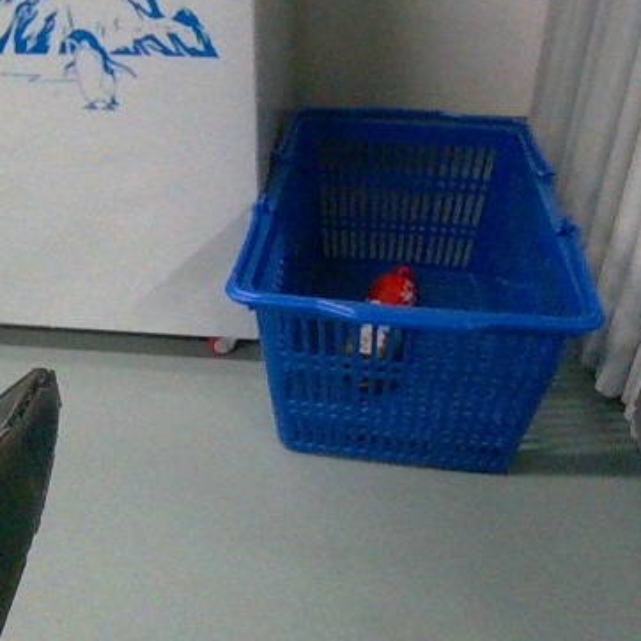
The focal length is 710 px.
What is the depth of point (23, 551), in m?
0.090
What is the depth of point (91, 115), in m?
0.723
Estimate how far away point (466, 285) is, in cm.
101.0
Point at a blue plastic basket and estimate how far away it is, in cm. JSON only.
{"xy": [399, 379], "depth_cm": 71.1}
